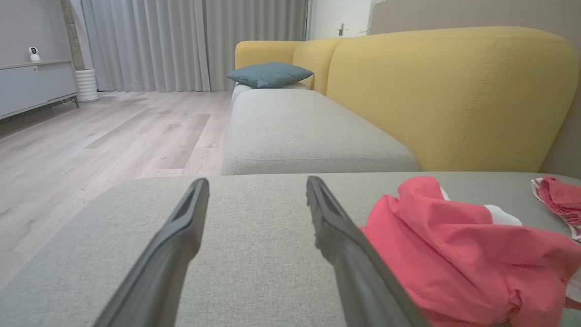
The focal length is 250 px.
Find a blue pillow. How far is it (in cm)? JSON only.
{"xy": [268, 73], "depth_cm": 173.5}
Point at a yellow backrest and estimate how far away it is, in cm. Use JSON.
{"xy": [448, 92], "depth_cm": 63.8}
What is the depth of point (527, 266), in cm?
18.1
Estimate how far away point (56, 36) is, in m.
2.701
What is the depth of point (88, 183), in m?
1.199
